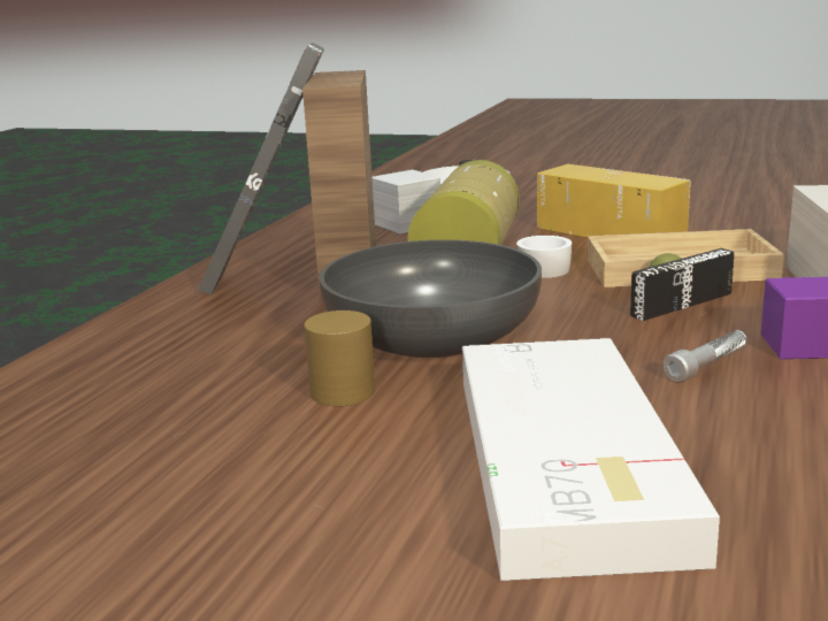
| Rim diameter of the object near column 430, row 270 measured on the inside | 123 mm |
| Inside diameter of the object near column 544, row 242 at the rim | 31 mm |
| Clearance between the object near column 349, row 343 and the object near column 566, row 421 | 46 mm |
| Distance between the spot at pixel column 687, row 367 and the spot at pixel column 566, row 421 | 108 mm |
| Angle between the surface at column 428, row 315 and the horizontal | 87 degrees |
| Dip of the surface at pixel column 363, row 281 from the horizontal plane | 65 degrees |
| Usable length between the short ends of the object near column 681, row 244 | 110 mm |
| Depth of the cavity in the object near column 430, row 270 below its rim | 37 mm |
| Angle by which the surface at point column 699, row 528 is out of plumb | 0 degrees |
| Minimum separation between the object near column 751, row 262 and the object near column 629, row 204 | 10 mm |
